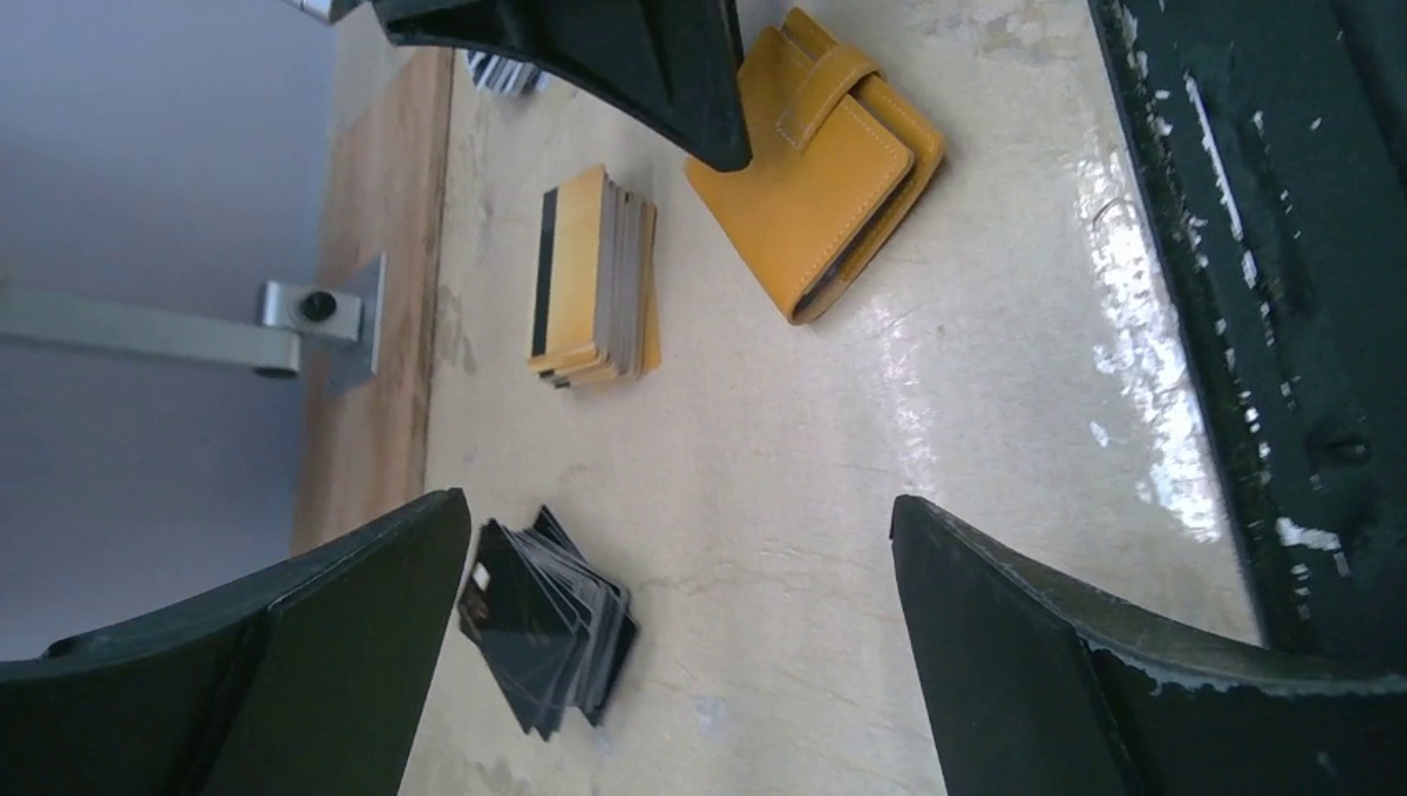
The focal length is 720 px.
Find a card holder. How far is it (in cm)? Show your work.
Pixel: (808, 211)
Edges: (736, 248), (877, 68)
Span in pixels = sqrt((877 - 736)^2 + (248 - 68)^2) = 229 px
True span: about 8.0 cm
Depth = focal length * true span / span in pixels = 720 * 8.0 / 229 = 25.2 cm
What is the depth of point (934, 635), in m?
0.121
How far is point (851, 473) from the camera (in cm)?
24.5
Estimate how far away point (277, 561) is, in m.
0.651
